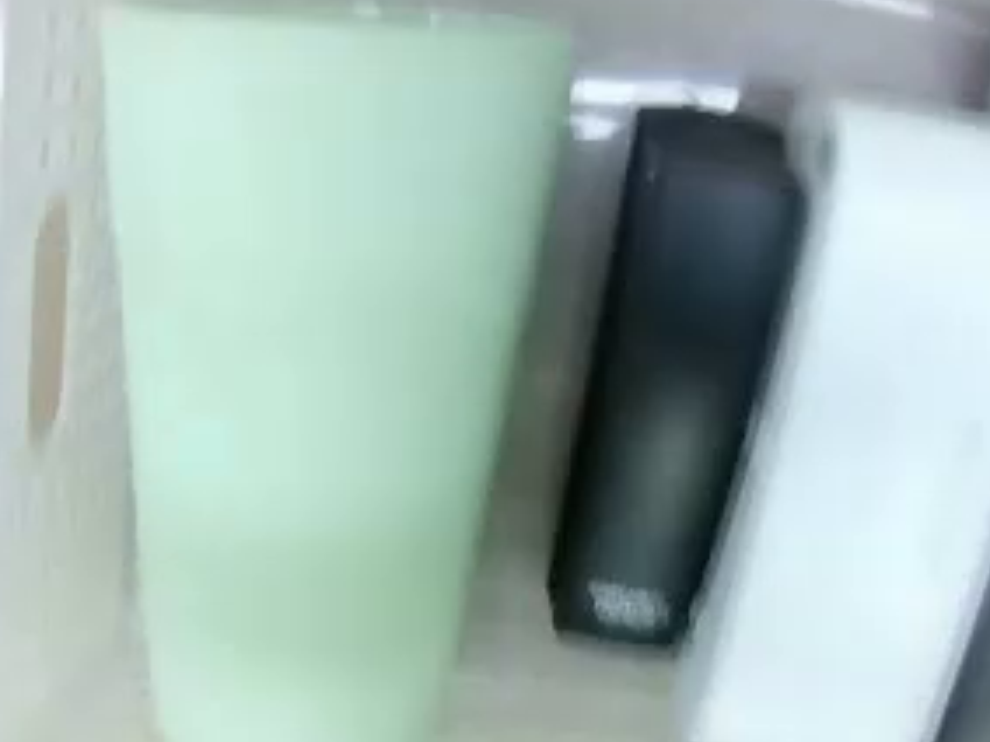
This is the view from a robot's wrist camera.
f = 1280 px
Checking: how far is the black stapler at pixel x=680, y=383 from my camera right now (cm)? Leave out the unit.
22.8
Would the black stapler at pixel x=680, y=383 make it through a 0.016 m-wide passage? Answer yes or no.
No.
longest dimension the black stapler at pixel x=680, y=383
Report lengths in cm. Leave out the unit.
10.8
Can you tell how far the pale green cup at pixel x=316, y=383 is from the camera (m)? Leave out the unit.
0.198
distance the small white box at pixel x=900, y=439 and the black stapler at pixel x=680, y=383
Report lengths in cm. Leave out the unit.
4.2
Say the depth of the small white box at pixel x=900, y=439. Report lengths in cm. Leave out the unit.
21.4
